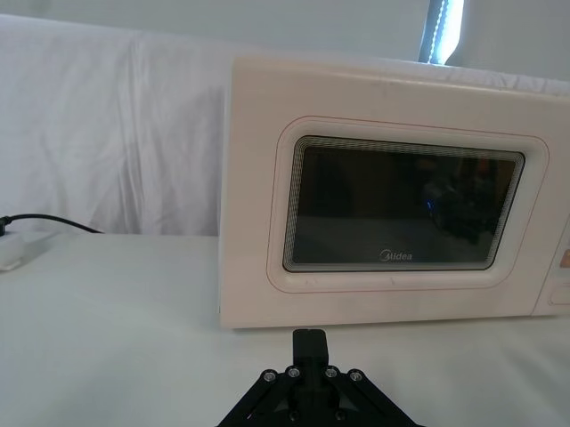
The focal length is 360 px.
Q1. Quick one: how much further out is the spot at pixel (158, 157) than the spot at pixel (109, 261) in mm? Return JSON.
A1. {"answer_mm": 124}

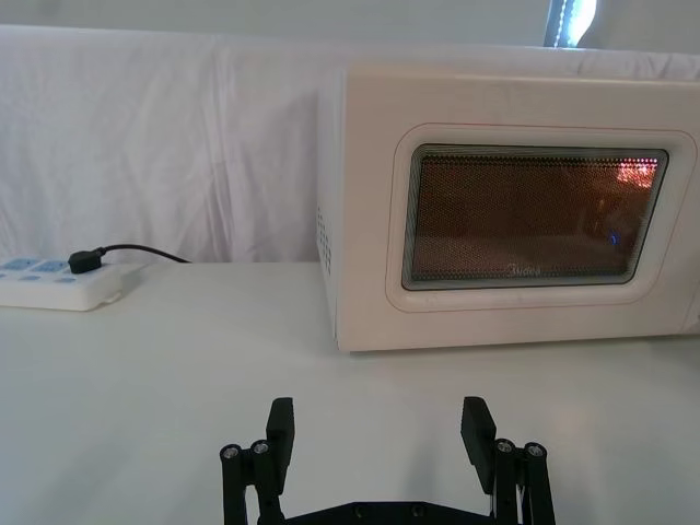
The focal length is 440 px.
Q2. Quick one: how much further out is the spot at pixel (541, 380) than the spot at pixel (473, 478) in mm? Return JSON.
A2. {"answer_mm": 99}

